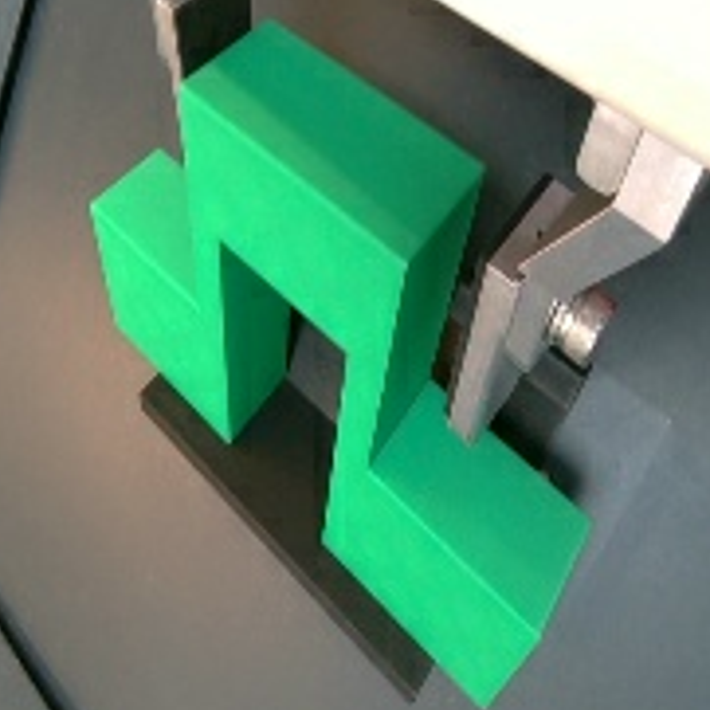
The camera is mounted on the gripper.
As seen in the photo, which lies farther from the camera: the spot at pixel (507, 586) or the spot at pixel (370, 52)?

the spot at pixel (370, 52)

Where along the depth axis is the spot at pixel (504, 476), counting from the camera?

163 mm

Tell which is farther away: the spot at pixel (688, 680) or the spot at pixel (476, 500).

the spot at pixel (688, 680)

